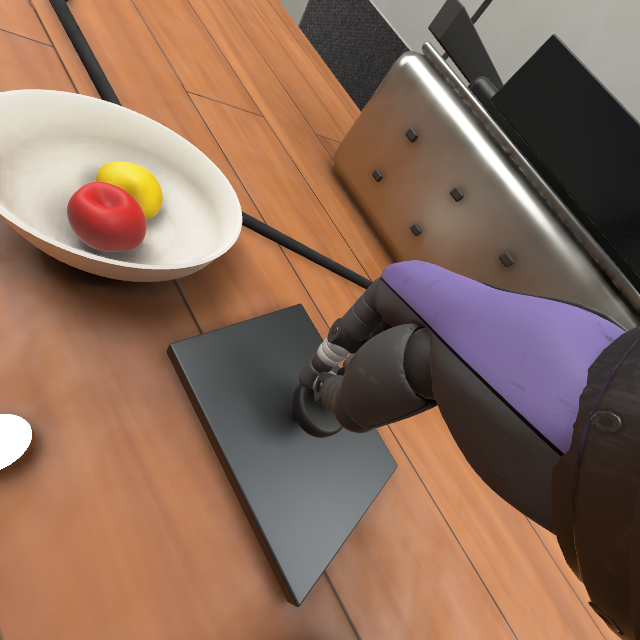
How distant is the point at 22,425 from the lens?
0.435 feet

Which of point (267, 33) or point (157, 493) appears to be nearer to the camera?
point (157, 493)

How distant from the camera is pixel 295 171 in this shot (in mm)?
428

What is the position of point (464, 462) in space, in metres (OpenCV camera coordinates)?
(0.174, 0.171, 0.327)

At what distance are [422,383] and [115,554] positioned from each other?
0.580ft

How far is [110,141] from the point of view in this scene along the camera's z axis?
0.22 meters

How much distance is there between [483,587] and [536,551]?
12.7 centimetres

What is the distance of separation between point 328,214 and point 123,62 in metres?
0.30

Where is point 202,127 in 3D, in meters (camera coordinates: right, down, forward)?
(-0.149, -0.245, 0.345)

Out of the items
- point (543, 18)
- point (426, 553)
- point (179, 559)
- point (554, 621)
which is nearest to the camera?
point (179, 559)

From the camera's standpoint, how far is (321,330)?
0.968ft

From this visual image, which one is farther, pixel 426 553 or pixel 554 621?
pixel 554 621

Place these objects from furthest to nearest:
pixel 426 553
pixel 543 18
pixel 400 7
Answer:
pixel 400 7 > pixel 543 18 > pixel 426 553

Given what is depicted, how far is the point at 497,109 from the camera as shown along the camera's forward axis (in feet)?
1.14

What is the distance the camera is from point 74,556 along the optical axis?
0.13m

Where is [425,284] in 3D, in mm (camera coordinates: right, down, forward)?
(36, -12, 93)

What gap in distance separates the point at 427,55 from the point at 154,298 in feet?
1.55

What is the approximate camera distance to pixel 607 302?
1.018 ft

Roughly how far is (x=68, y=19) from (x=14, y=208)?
0.29m

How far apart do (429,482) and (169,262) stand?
1.056 ft

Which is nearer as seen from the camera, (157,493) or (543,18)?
(157,493)

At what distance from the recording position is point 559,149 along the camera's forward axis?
0.31 m

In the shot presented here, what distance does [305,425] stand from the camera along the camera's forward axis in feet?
0.59
